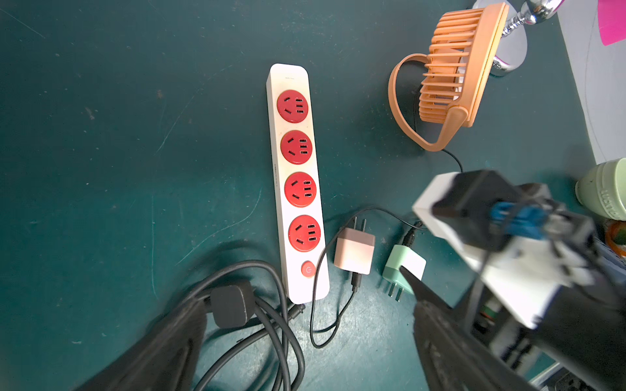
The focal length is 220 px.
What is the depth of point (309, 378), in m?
0.244
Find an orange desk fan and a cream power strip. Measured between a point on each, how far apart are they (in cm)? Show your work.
Orange desk fan: pixel (468, 31), depth ~ 23.6 cm
Cream power strip: pixel (294, 156), depth ~ 23.7 cm
Gap in the image plane ~ 22.6 cm
Depth gap = 23.7 - 23.6 = 0.1 cm
Total distance = sqrt(gap in the image plane**2 + depth gap**2) = sqrt(22.6**2 + 0.1**2) = 22.6 cm
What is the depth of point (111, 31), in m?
0.222
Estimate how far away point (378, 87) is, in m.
0.323
